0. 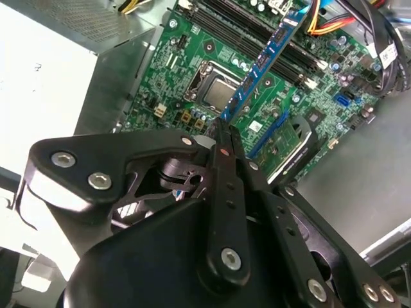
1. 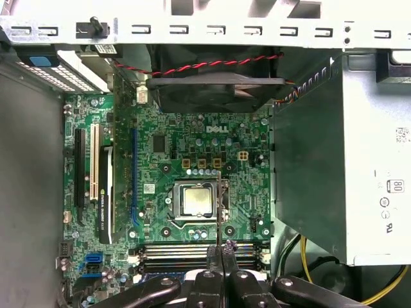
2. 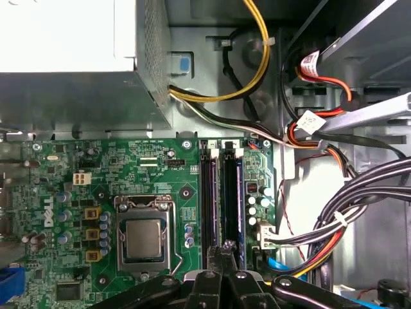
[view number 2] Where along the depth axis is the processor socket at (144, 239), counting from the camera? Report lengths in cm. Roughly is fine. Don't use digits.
Twenty-two centimetres.

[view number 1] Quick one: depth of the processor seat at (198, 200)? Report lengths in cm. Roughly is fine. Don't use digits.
Thirty centimetres.

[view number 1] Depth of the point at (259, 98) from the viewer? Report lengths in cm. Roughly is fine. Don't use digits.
Twenty-one centimetres.

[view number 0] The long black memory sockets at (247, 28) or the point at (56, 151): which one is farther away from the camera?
The long black memory sockets at (247, 28).

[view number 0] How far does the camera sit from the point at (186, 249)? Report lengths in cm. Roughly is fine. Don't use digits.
Seven centimetres.

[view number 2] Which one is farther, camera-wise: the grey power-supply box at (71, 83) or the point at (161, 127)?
The point at (161, 127).

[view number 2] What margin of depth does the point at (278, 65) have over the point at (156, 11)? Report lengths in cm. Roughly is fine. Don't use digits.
Ten centimetres.

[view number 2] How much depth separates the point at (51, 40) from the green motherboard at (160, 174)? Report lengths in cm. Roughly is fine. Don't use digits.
Fourteen centimetres.

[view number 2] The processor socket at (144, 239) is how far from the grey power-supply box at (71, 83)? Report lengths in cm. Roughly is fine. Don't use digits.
Sixteen centimetres.

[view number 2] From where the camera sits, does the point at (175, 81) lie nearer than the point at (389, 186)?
Nope.

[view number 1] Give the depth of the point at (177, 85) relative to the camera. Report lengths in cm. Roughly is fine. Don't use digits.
Sixteen centimetres.

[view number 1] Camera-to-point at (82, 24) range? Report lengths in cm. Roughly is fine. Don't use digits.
Fifteen centimetres.

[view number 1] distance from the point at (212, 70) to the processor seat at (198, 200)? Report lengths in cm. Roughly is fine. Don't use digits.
Seventeen centimetres.

